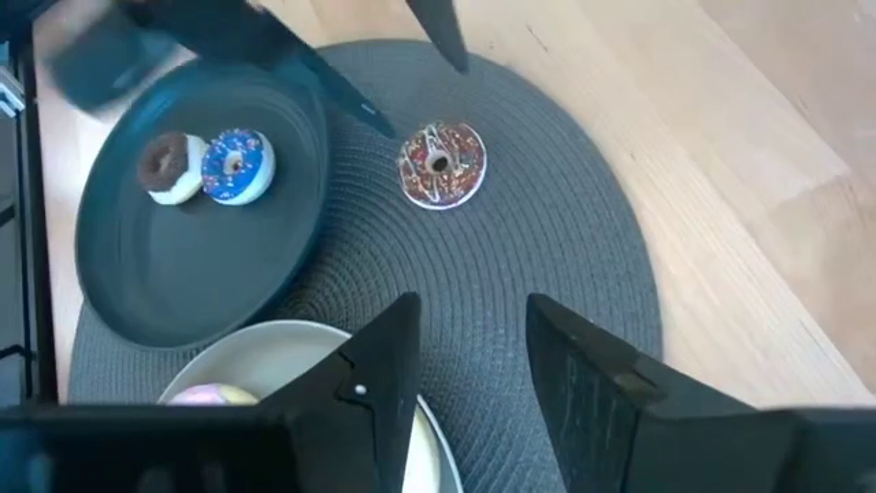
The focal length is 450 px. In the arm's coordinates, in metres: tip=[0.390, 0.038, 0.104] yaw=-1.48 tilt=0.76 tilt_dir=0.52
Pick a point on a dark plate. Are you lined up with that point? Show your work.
Dark plate: at (179, 275)
Going straight down, the gripper lands at: (546, 355)
Gap right in the picture ≈ -0.230 m
Gap up in the picture ≈ 0.054 m
Picture right, in the arm's axes = (cos(yaw), sin(yaw)) = (cos(-1.48), sin(-1.48)) = (0.091, -0.996)
Picture up, in the arm's axes = (-sin(yaw), cos(yaw)) = (0.996, 0.091)
Move = gap right × picture right + gap up × picture up = -0.230 × (0.091, -0.996) + 0.054 × (0.996, 0.091) = (0.033, 0.234) m
Goal = tip + move = (0.390, 0.038) + (0.033, 0.234) = (0.423, 0.272) m
Length of the move = √(0.033² + 0.234²) = 0.236 m
Lined up (within 0.02 m)? 0.236 ≥ 0.02, so no
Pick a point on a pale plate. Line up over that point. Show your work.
Pale plate: at (262, 348)
Going straight down, the gripper lands at: (546, 355)
Gap right in the picture ≈ -0.152 m
Gap up in the picture ≈ 0.006 m
Picture right, in the arm's axes = (cos(yaw), sin(yaw)) = (cos(-1.48), sin(-1.48)) = (0.091, -0.996)
Picture up, in the arm's axes = (-sin(yaw), cos(yaw)) = (0.996, 0.091)
Move = gap right × picture right + gap up × picture up = -0.152 × (0.091, -0.996) + 0.006 × (0.996, 0.091) = (-0.008, 0.152) m
Goal = tip + move = (0.390, 0.038) + (-0.008, 0.152) = (0.382, 0.190) m
Length of the move = √((-0.008)² + 0.152²) = 0.152 m
Already lined up (within 0.02 m)? 0.152 ≥ 0.02, so no
